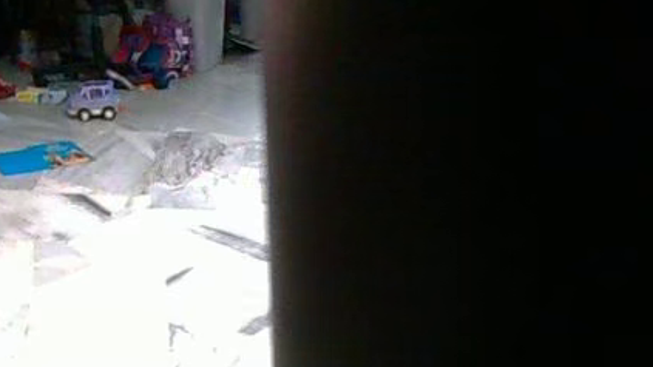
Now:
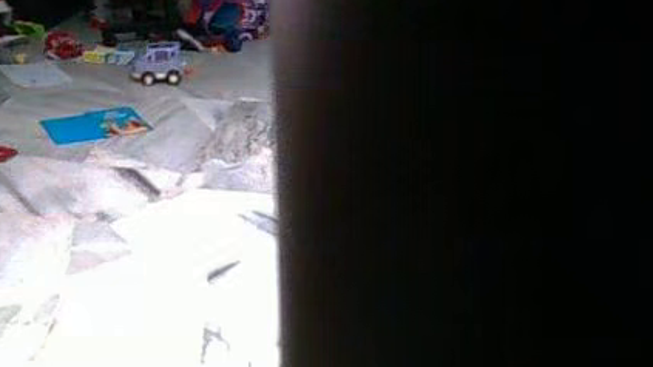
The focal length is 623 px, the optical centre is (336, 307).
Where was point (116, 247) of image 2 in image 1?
[76, 261]
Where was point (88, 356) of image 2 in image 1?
[66, 352]
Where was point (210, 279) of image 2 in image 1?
[168, 283]
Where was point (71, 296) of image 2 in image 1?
[41, 304]
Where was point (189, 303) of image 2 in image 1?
[151, 303]
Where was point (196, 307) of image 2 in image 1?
[159, 307]
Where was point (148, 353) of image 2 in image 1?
[121, 346]
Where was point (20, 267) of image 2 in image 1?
out of view
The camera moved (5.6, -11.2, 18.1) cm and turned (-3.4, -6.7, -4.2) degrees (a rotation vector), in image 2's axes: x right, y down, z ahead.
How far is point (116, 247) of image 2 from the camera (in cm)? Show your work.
Match in image 1: (76, 261)
Lens distortion: small
With the camera's turn undone = (76, 261) rotated by (3.4, 6.7, 4.2) degrees = (162, 210)
Shift in x = 162 - 116 = 46 px
Pixels from centre = 162 - 336 = -174 px
Depth = (focal length · move right - pixels from centre · move ahead) / shift = (623 · 5.6 - (-174) · 18.1) / 46 = (3488.8 - (-3149.4)) / 46 = 6638.2 / 46 = 144.3 cm
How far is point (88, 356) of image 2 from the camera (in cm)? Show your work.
Match in image 1: (66, 352)
Lens distortion: small
With the camera's turn undone = (66, 352) rotated by (3.4, 6.7, 4.2) degrees = (148, 297)
Shift in x = 148 - 88 = 60 px
Pixels from centre = 148 - 336 = -188 px
Depth = (focal length · move right - pixels from centre · move ahead) / shift = (623 · 5.6 - (-188) · 18.1) / 60 = (3488.8 - (-3402.8)) / 60 = 6891.6 / 60 = 114.9 cm
